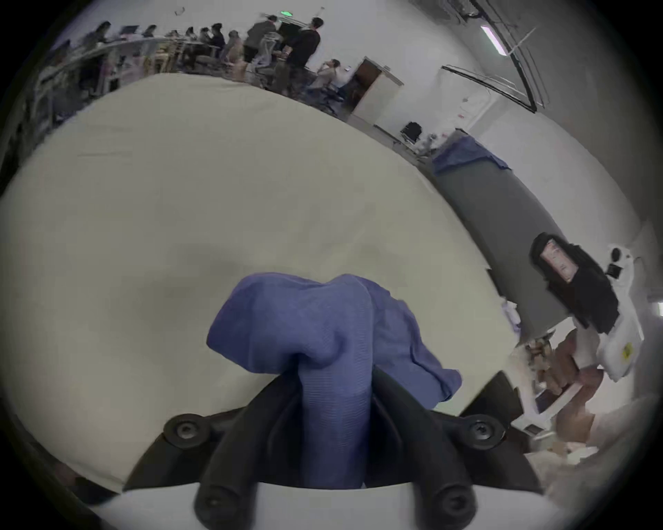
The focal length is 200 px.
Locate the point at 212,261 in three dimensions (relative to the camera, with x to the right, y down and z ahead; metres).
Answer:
(-0.141, -0.005, 0.205)

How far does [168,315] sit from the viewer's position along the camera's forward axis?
14.9cm

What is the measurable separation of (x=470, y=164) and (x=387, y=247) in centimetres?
121.1

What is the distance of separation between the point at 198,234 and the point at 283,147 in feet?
1.170

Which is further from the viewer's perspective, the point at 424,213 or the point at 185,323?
the point at 424,213

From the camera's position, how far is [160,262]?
16.8 cm

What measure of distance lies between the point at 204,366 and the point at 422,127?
910.2 cm

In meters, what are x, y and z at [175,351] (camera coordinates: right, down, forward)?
(-0.148, 0.081, 0.137)

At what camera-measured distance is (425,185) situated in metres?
1.131

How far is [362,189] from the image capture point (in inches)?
20.70

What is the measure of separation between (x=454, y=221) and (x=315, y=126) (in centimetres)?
90.0

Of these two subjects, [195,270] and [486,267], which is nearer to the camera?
[195,270]

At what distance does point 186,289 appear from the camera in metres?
0.173

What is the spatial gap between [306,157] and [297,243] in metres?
0.310

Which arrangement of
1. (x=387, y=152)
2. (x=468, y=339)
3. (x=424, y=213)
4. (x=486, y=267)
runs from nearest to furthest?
1. (x=468, y=339)
2. (x=424, y=213)
3. (x=486, y=267)
4. (x=387, y=152)

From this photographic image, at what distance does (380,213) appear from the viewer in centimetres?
49.4

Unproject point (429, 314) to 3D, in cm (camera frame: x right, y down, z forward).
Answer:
(19.9, 10.0, 36.4)

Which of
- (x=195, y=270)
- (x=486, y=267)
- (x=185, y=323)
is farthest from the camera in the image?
(x=486, y=267)

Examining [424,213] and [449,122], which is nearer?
[424,213]

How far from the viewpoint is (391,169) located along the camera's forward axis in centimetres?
86.8

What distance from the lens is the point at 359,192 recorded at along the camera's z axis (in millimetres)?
504

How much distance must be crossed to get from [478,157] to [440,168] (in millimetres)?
313

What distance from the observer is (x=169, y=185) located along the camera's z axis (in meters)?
0.218
